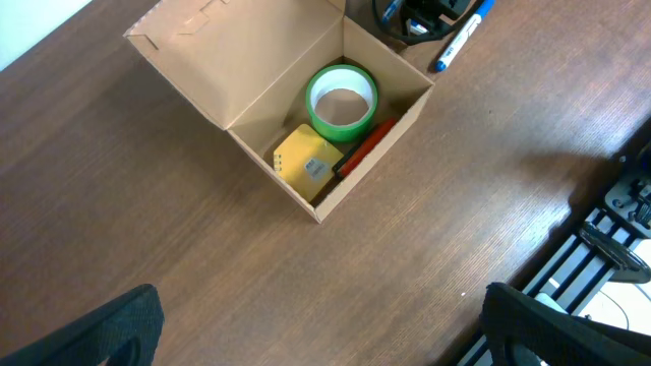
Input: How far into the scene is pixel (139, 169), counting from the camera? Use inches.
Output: 18.1 in
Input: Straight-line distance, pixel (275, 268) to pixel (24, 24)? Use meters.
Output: 0.528 m
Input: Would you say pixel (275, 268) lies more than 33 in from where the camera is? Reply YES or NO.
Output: NO
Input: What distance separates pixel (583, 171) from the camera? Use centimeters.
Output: 42.5 cm
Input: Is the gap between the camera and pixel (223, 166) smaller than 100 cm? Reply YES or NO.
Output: YES
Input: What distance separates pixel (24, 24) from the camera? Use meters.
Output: 0.494 m
